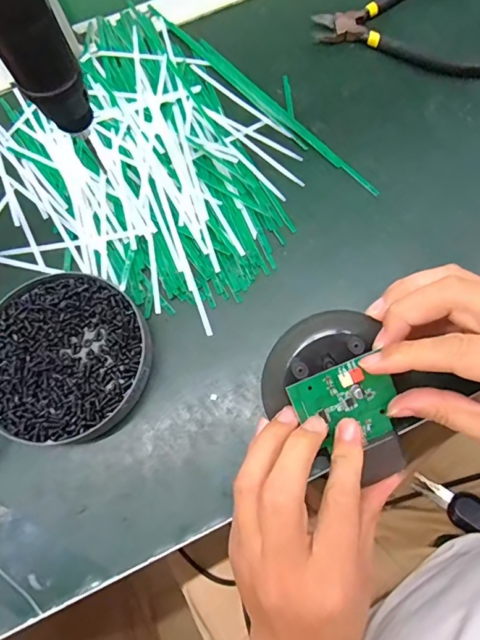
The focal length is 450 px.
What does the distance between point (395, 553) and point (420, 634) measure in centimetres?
9.7

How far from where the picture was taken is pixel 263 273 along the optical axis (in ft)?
1.058

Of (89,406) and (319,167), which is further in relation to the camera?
(319,167)

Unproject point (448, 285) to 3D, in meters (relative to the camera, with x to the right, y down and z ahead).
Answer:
(0.110, -0.019, 0.228)

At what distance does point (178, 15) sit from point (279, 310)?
30.0 centimetres

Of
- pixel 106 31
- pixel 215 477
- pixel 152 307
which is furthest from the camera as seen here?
pixel 106 31

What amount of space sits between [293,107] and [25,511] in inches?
14.04

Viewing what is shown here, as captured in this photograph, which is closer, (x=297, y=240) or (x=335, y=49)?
(x=297, y=240)

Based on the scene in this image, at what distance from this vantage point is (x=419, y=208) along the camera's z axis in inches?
13.05

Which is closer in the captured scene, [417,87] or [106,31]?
[417,87]

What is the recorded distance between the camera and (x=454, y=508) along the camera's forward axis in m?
0.412

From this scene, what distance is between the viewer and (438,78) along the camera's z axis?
0.358m

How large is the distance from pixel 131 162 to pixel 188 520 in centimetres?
26.2

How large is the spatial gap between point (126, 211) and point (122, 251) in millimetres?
31

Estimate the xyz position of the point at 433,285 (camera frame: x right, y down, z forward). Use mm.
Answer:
(103, -19, 231)

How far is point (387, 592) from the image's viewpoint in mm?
394

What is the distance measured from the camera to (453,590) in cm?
32.4

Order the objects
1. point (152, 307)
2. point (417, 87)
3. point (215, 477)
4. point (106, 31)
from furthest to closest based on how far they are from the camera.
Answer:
point (106, 31) > point (417, 87) > point (152, 307) > point (215, 477)

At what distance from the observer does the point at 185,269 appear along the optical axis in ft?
1.060

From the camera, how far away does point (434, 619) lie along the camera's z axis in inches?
12.31

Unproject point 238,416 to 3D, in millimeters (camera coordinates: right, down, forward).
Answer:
(-1, 63, 295)

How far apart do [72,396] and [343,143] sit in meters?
0.275

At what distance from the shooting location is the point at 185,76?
0.378m
